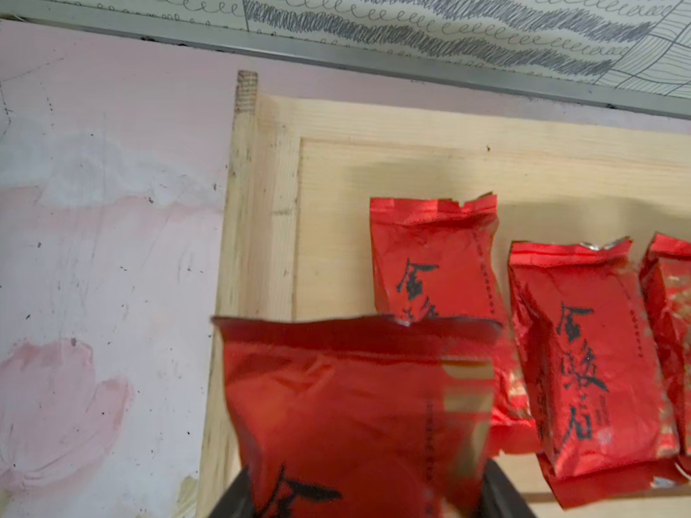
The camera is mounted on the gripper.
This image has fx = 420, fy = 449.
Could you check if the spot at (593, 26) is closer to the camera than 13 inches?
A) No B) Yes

A

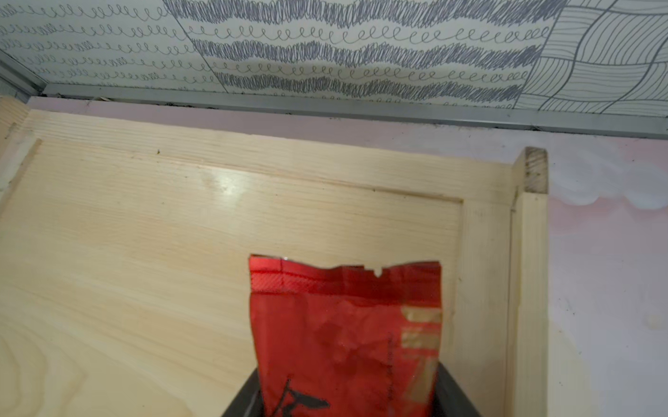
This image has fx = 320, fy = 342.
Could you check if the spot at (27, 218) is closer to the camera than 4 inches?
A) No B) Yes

A

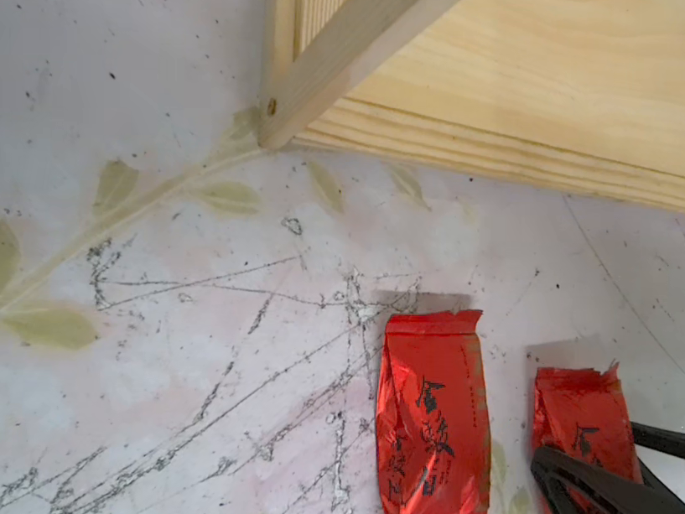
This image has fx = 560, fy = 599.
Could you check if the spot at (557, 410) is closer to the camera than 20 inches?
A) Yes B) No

A

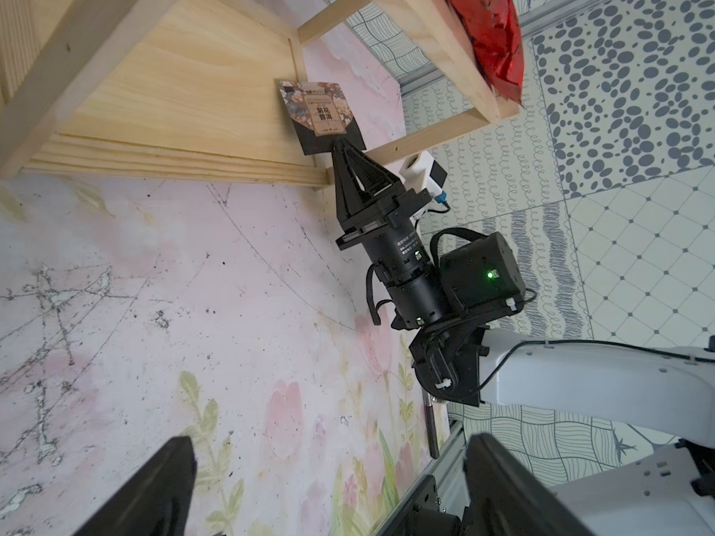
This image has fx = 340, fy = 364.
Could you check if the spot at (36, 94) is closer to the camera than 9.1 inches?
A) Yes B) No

A

